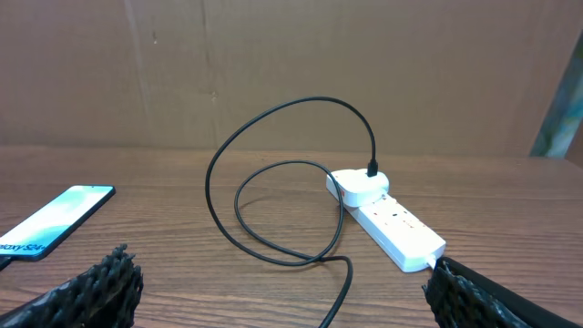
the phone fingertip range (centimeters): 42.3
